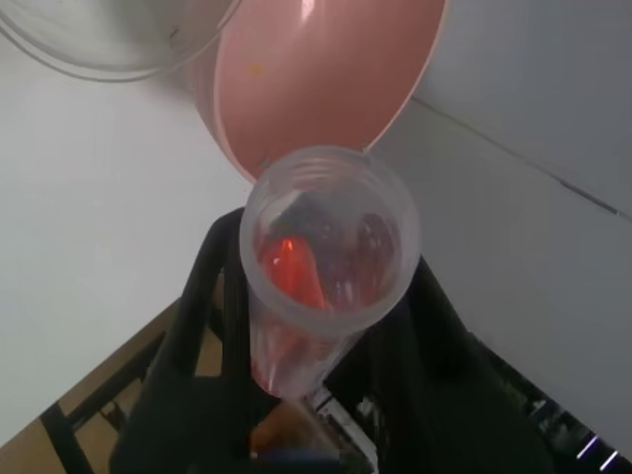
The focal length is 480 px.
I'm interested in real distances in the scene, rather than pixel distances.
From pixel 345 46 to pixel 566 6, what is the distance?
12.6cm

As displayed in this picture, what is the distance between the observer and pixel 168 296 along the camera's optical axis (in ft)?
1.198

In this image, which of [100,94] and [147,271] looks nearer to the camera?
[100,94]

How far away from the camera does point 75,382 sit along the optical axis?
34.5 centimetres

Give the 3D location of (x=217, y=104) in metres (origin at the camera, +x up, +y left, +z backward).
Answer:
(0.053, 0.040, -0.190)

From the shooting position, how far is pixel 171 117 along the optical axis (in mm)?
269

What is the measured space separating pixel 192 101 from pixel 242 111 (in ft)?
0.097

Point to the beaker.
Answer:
(100, 16)

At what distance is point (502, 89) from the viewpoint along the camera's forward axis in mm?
369

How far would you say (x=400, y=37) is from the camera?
0.281 meters

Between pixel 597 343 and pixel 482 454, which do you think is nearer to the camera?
pixel 482 454

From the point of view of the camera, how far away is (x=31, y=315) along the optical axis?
27.9 centimetres

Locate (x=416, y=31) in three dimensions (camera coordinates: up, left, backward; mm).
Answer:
(115, -55, -276)

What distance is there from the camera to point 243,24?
10.05 inches

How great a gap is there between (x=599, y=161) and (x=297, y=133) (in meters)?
0.215

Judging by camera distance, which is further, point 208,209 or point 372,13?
point 208,209

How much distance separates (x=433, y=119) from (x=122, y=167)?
0.974 feet

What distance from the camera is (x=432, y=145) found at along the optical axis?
48.2 cm
